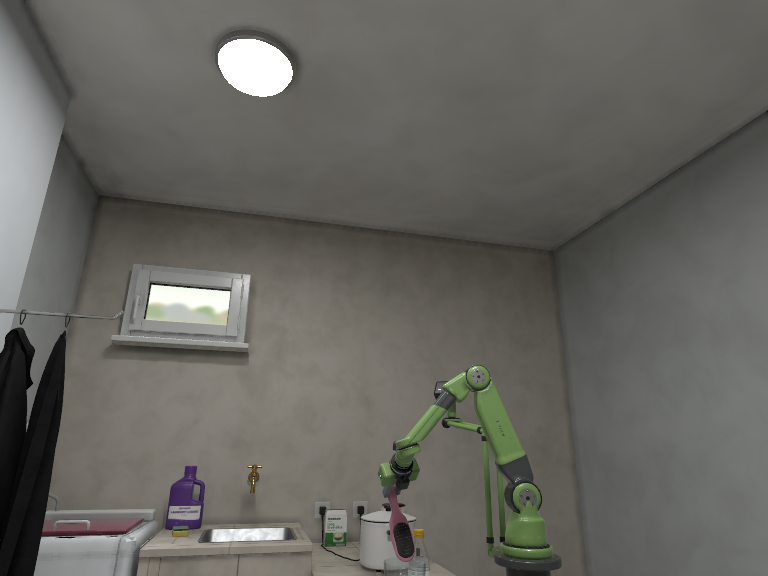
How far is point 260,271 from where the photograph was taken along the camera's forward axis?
9.765ft

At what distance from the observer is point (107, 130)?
7.494ft

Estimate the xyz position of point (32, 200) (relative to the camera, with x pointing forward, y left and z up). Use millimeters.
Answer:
(1808, 1305, 325)

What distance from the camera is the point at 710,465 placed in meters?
2.200

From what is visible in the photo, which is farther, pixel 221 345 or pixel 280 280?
pixel 280 280

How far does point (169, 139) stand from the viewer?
2.345 meters

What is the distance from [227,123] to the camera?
222.4 centimetres

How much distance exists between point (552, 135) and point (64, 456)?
2.853 m

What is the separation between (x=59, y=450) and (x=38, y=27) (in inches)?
75.55

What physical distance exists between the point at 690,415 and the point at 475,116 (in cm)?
173.7

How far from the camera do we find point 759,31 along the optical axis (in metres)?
1.704

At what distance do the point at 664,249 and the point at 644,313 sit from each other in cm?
36.0

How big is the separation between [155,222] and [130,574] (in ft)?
6.073

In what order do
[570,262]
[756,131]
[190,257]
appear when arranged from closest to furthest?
1. [756,131]
2. [190,257]
3. [570,262]

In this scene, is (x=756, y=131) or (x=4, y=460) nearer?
(x=4, y=460)

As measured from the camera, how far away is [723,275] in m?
2.223

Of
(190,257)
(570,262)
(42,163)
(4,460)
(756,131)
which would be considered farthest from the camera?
(570,262)

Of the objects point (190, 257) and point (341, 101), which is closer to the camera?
point (341, 101)

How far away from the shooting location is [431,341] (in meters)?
3.118

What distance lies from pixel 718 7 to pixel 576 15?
458 mm

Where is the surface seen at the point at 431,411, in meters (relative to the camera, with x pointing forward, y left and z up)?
(1.335, -0.130, -0.339)

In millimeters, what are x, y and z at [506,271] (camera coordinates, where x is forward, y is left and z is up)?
(3421, -860, 116)

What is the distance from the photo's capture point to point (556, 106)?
208.7 cm
